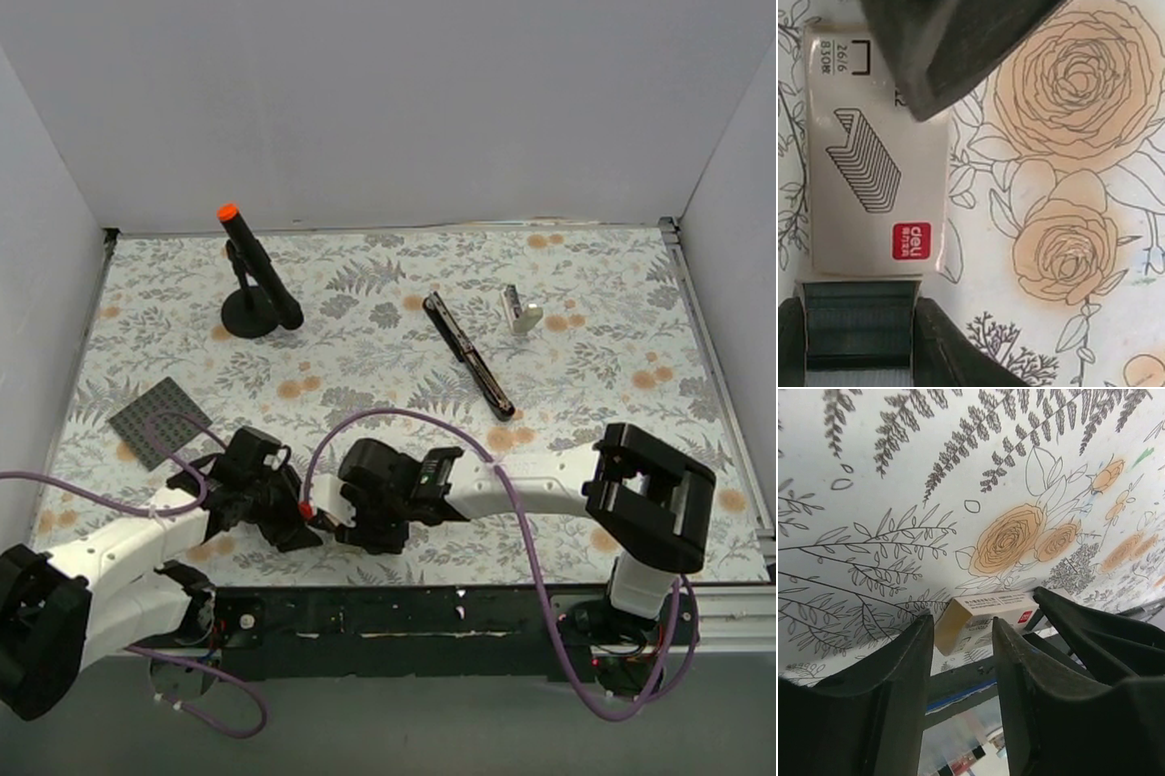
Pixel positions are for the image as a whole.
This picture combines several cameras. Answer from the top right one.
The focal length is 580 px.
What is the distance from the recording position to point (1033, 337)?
0.514 ft

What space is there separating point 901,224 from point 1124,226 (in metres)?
0.058

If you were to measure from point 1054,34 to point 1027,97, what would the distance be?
0.57 inches

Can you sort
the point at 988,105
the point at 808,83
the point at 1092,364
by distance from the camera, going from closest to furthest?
the point at 808,83
the point at 988,105
the point at 1092,364

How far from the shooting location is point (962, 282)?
0.492ft

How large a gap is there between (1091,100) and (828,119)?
0.061 meters

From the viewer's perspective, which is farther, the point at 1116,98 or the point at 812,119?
the point at 1116,98

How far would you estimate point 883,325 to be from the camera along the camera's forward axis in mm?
135

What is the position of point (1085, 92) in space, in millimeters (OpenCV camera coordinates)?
(25, -23, 142)

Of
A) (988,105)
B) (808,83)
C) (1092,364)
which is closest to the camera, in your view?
(808,83)

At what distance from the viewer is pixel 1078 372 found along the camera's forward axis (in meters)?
0.161

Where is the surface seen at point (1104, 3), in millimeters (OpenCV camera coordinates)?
(28, -41, 137)

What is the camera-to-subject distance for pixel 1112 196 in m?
0.149

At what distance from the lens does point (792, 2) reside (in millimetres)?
128

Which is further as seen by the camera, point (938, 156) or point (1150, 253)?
point (1150, 253)

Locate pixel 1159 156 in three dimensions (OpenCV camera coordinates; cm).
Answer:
(4.4, -0.8, 14.8)

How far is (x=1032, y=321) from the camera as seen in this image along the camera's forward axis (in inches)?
6.12

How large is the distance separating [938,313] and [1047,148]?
0.047 meters

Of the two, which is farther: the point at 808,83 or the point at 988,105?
the point at 988,105

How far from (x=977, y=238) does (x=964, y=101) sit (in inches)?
1.33

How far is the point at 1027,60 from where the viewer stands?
138 mm

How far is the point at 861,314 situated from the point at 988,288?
0.035 metres

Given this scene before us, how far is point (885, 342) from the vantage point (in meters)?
0.136
